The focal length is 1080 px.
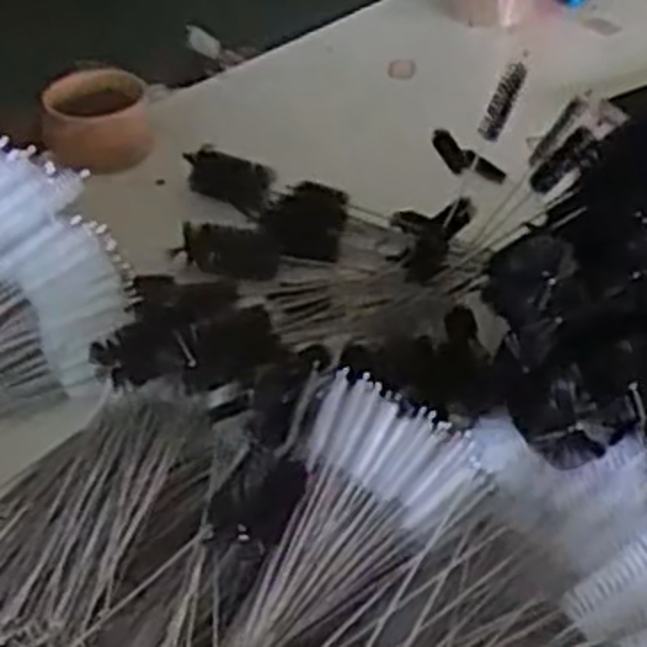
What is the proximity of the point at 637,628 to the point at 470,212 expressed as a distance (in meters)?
0.39

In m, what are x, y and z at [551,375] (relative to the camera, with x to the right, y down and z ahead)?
(0.106, 0.024, 0.500)

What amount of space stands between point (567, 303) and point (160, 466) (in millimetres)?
220

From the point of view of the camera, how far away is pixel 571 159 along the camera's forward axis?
23.64 inches

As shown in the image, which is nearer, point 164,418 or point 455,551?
point 455,551

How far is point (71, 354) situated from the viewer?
640 millimetres

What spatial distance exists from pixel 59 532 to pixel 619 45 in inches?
30.81

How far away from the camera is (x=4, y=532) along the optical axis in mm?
538

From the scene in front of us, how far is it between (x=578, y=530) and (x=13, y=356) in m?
0.35

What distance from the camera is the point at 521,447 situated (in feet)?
1.66

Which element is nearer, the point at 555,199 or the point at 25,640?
the point at 25,640

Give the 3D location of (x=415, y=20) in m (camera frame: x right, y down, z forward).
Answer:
(0.090, -0.298, 1.086)

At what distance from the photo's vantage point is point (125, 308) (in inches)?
24.59

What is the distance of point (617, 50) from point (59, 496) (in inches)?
29.85

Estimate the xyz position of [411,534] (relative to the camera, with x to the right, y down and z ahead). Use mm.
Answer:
(41, 98, 499)

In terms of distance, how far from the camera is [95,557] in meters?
0.53

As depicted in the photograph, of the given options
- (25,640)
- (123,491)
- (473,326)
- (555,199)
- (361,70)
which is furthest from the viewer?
(361,70)

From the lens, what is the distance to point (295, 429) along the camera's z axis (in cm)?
53.5

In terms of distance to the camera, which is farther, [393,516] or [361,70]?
[361,70]

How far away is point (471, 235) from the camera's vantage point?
76.5 centimetres

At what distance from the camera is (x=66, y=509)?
545 millimetres

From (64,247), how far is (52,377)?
79mm

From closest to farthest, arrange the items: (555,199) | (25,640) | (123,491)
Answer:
(25,640), (123,491), (555,199)
